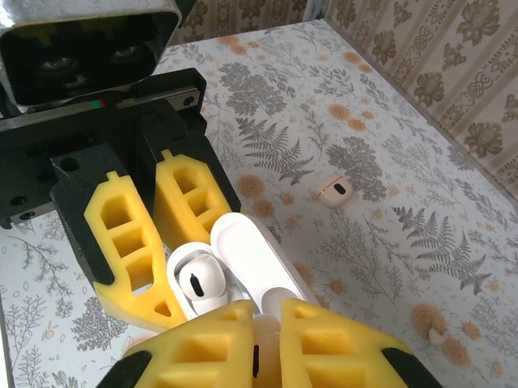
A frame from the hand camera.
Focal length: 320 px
(1) Relative to the camera, where is the tiny glossy white earbud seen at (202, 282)? Axes are x forward, y right, z down; units are centimeters.
Solution: (10.5, -2.0, 3.0)
